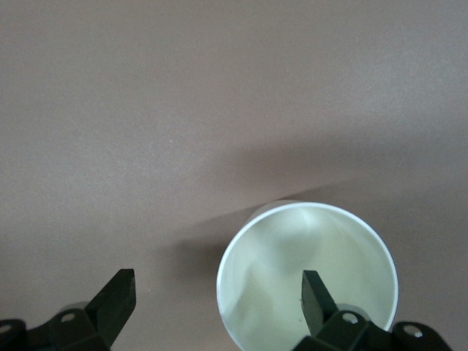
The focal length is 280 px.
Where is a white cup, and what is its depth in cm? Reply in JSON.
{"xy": [288, 238], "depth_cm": 19.9}
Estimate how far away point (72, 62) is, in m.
0.201
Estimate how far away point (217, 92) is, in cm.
19.9
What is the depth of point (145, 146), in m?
0.203
